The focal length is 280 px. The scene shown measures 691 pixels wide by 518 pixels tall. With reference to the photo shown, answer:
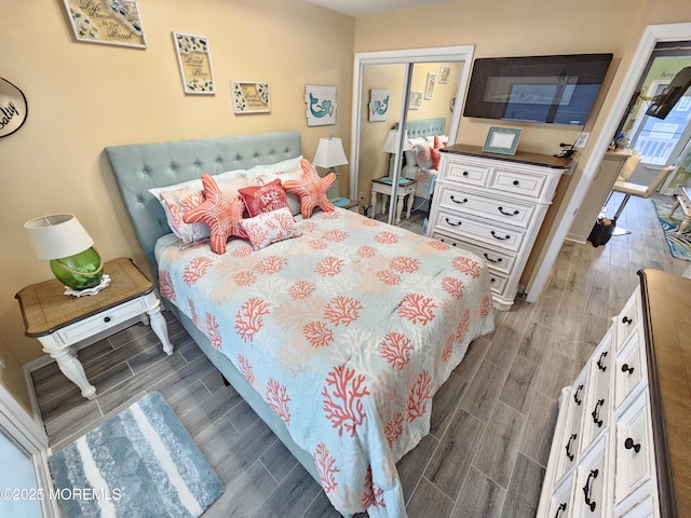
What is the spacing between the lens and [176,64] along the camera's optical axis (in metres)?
1.91

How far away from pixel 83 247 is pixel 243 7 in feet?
6.67

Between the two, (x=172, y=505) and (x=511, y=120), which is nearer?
(x=172, y=505)

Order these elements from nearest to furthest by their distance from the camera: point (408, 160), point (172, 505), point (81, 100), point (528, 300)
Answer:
point (172, 505)
point (81, 100)
point (528, 300)
point (408, 160)

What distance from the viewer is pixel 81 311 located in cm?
149

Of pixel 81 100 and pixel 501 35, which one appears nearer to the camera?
pixel 81 100

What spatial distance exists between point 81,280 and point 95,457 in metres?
0.92

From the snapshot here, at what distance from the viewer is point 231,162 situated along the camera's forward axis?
2.32 metres

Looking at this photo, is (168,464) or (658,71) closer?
(168,464)

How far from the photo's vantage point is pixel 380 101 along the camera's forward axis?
10.4 feet

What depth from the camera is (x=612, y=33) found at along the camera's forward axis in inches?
68.9

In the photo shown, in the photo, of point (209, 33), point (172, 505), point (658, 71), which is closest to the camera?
point (172, 505)

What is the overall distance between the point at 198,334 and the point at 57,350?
646 millimetres

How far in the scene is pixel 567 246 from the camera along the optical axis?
11.4 feet

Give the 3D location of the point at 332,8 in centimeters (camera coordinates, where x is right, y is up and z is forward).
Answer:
(-13, 235, 261)

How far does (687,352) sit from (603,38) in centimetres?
206

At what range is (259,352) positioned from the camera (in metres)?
1.19

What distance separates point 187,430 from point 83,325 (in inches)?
31.1

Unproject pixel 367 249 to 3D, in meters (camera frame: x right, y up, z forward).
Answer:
(0.14, 0.06, 1.82)

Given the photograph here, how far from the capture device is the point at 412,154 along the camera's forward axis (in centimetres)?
342

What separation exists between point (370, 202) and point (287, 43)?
6.53 feet

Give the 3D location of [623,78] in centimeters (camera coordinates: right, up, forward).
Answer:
(171, 111, 171)

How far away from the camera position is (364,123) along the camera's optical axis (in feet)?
10.9
